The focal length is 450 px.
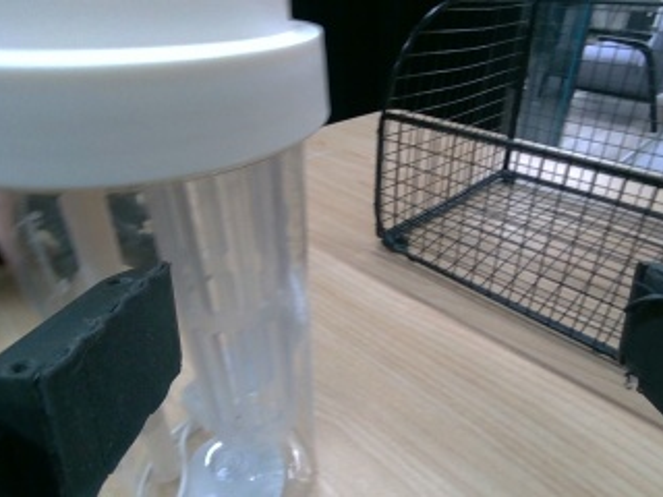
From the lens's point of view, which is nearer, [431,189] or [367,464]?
[367,464]

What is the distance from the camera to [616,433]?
0.641ft

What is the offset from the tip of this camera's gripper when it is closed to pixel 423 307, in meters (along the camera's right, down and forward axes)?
(0.042, 0.030, 0.165)

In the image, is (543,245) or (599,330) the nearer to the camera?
(599,330)

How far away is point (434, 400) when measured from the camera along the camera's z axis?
0.706ft

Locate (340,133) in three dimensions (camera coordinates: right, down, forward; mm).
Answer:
(13, -150, 587)

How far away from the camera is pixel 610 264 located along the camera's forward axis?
310 millimetres

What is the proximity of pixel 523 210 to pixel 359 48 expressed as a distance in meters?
1.252

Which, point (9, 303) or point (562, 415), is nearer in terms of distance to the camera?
point (562, 415)

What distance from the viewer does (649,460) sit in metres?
0.183

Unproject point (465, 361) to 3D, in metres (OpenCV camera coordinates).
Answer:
(0.072, 0.061, 0.237)

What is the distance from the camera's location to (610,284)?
28.9 centimetres

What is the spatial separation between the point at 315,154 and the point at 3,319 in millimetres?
336

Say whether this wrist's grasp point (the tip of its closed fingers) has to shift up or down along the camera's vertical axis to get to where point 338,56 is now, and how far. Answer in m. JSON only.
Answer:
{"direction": "up", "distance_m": 0.617}

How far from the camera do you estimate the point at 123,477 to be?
18.5 cm

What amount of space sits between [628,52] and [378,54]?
217.5 cm

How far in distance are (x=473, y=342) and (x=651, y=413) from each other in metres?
0.089

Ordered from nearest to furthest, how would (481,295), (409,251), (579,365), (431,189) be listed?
(579,365) < (481,295) < (409,251) < (431,189)

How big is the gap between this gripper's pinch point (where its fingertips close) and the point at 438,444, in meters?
0.120

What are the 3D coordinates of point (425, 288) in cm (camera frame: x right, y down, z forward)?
(6.2, 2.7, 29.4)

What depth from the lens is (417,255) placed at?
0.320m

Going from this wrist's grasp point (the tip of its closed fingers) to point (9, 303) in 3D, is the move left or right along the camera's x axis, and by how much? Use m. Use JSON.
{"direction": "left", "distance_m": 0.216}

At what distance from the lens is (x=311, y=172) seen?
0.471 meters

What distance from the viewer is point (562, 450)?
0.622ft

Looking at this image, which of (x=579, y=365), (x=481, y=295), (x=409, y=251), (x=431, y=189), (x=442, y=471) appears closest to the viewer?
(x=442, y=471)

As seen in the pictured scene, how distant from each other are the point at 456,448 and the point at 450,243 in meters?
0.176

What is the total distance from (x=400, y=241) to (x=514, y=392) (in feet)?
0.479
